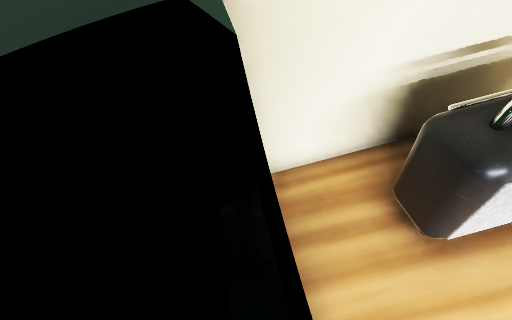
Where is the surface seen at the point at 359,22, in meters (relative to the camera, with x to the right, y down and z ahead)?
(0.112, -0.149, 0.254)

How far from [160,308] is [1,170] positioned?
0.356 ft

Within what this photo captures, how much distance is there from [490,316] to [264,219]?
26.2 centimetres

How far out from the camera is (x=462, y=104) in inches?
8.61

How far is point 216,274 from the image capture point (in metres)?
0.28

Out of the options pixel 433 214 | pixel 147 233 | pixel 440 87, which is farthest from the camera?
pixel 440 87

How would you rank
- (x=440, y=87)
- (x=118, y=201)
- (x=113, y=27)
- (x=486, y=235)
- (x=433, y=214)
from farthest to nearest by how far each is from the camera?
(x=440, y=87)
(x=486, y=235)
(x=433, y=214)
(x=113, y=27)
(x=118, y=201)

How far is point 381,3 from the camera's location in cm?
24.4

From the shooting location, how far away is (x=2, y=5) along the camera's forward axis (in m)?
0.03

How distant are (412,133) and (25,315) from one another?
1.609 ft

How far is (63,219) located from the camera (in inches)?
3.42

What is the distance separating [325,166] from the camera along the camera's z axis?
397mm

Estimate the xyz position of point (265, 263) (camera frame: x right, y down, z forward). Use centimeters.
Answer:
(1.2, 13.6, 30.8)

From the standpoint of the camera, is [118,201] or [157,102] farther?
[157,102]

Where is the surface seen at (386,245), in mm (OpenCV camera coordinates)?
(167, 109, 300)

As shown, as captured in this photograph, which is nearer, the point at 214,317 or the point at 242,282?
the point at 214,317

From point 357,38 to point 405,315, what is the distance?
308 millimetres

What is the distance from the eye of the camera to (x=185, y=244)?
7.95 inches

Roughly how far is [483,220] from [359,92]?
19.7cm

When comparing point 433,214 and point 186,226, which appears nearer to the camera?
point 186,226

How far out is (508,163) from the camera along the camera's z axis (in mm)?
183

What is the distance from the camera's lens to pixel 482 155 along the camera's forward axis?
0.626ft

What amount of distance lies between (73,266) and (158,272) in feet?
0.22
